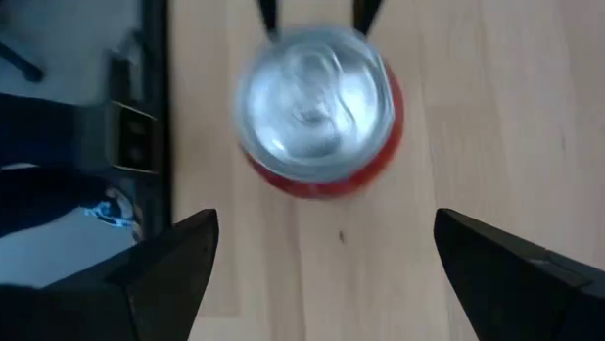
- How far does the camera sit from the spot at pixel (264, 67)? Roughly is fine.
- Estimated at 0.11 m.
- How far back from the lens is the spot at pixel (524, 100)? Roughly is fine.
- Looks like 0.21 m.
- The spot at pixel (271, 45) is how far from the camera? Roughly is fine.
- The spot at pixel (271, 45) sits about 0.11 m away.
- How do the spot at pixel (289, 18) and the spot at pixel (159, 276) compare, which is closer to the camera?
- It's the spot at pixel (159, 276).
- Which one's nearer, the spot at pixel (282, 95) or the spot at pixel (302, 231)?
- The spot at pixel (282, 95) is in front.
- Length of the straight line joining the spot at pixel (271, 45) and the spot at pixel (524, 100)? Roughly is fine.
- Somewhere around 0.19 m.
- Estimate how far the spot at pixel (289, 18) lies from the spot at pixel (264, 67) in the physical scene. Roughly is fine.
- The distance is about 0.15 m.
